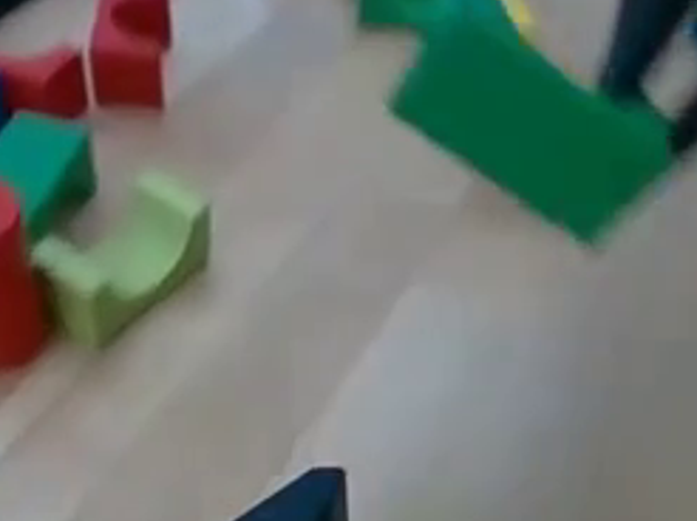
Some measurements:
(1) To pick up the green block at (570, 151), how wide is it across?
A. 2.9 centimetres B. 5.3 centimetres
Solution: A
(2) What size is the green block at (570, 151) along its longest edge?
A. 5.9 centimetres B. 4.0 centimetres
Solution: A
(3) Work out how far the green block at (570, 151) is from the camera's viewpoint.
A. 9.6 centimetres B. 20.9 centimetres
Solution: B
